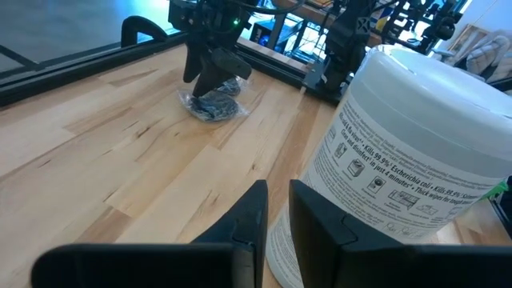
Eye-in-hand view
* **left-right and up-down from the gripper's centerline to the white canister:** 7 cm to the right / 0 cm up.
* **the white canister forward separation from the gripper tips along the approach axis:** 3 cm.
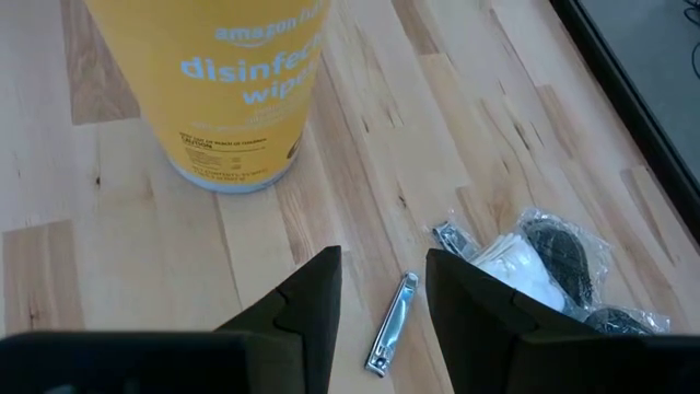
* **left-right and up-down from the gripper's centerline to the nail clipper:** 2 cm to the right / 12 cm down.
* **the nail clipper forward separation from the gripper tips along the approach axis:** 11 cm.
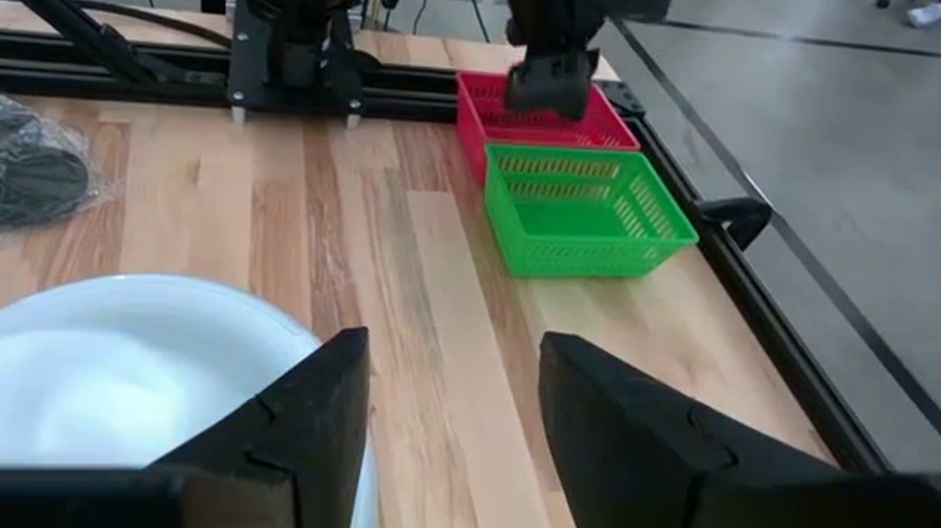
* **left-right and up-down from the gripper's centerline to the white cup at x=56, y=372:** 9 cm to the left / 2 cm down.
